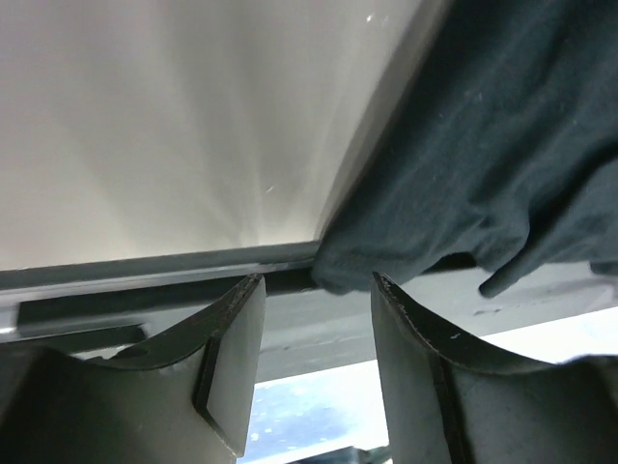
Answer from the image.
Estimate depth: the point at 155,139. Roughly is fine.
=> 11 cm
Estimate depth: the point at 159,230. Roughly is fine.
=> 14 cm
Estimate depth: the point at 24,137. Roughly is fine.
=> 10 cm
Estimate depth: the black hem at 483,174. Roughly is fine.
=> 14 cm
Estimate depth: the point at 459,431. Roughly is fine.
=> 6 cm
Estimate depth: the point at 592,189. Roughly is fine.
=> 16 cm
